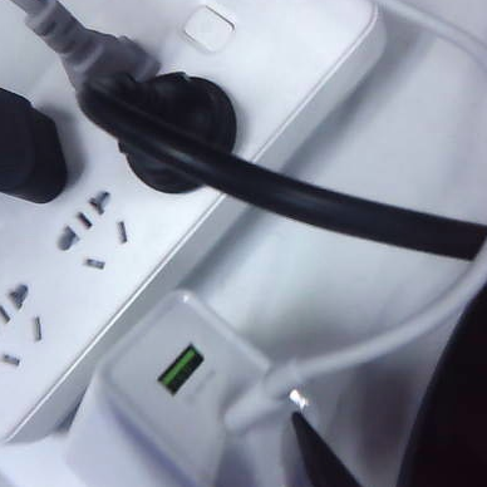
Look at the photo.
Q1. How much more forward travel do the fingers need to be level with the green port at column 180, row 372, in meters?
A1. 0.027

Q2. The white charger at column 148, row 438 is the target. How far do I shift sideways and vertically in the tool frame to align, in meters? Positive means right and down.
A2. (0.002, 0.022)

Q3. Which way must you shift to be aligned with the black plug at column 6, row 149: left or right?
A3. left

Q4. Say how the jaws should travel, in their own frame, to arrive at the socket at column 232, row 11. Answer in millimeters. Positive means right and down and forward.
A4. (23, -36, 135)

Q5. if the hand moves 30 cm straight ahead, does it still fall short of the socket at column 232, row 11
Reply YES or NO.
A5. NO

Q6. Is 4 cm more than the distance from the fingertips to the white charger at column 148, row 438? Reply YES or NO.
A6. YES

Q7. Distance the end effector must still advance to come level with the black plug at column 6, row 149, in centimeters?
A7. 10.8

